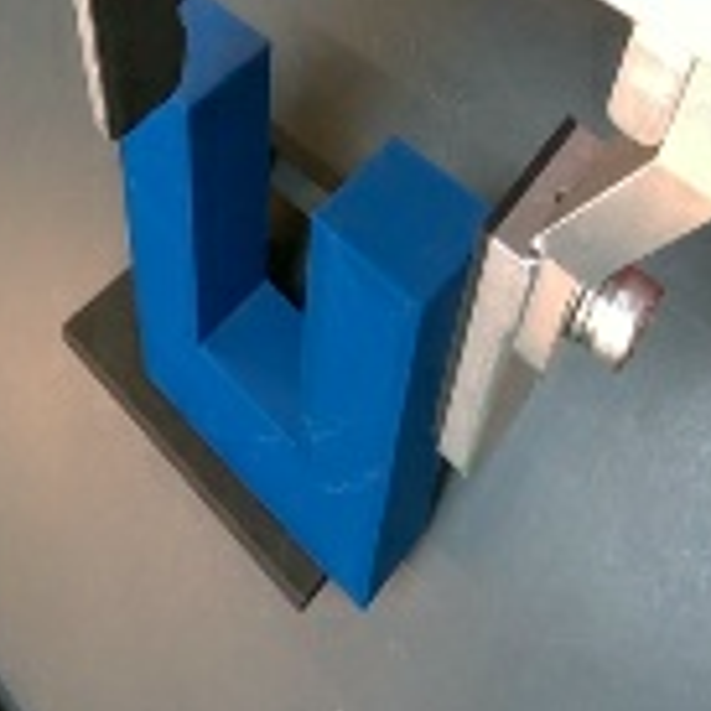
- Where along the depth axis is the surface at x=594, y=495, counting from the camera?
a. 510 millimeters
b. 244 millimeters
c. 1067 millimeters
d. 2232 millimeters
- b
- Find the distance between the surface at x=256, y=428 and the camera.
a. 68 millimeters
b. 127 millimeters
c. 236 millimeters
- c
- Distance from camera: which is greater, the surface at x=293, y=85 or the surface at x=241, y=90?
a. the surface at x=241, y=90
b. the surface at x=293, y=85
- b
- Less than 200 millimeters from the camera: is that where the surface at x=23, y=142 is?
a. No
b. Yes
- a
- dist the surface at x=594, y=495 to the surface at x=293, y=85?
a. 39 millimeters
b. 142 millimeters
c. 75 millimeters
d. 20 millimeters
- b
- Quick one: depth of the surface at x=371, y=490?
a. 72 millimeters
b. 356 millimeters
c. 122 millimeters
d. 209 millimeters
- d
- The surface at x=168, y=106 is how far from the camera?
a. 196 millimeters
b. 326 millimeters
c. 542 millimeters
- a
